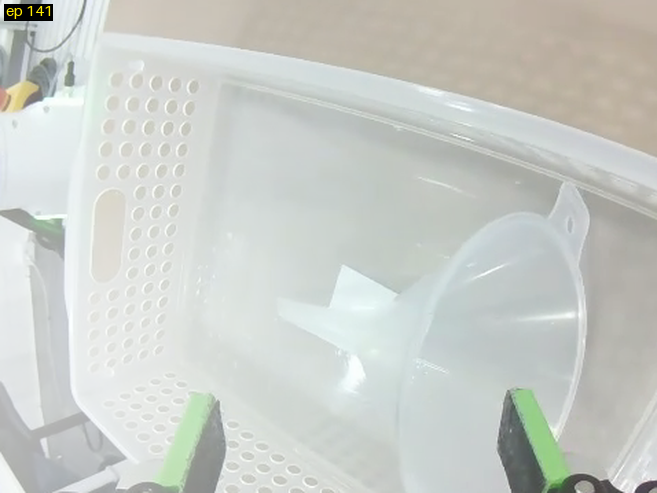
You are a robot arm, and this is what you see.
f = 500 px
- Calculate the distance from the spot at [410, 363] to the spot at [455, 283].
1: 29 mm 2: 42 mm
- 2
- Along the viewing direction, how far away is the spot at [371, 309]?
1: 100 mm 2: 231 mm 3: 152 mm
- 2
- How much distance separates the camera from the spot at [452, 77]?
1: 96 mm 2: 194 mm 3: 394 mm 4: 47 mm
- 2
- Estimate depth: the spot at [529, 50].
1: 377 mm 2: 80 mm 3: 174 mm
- 3
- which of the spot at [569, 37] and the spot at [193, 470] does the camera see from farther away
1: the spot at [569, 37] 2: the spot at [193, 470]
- 1
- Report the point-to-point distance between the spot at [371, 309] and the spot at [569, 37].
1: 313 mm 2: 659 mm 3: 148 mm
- 3
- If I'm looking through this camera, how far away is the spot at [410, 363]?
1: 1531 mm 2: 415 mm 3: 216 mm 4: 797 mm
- 3
